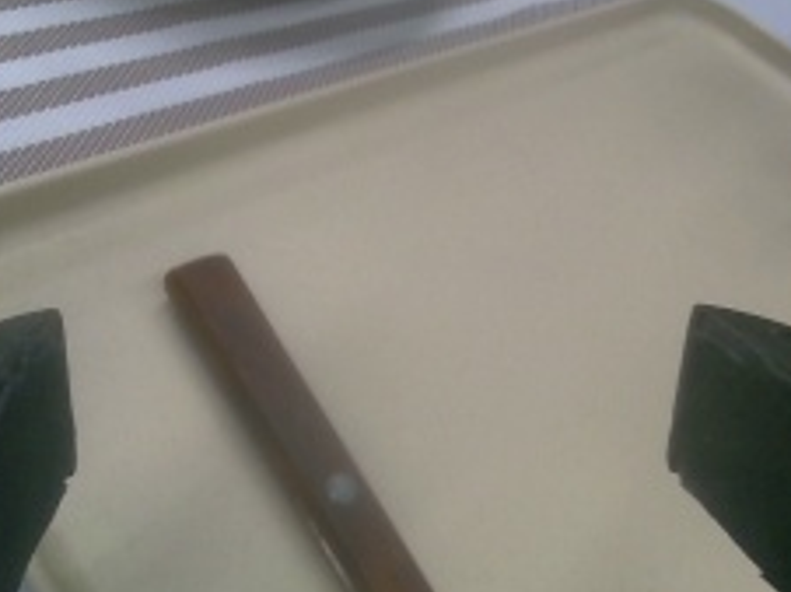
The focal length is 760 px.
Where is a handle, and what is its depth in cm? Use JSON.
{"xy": [316, 467], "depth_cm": 15.1}
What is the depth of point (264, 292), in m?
0.19
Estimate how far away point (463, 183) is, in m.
0.23
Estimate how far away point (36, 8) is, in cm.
23.2
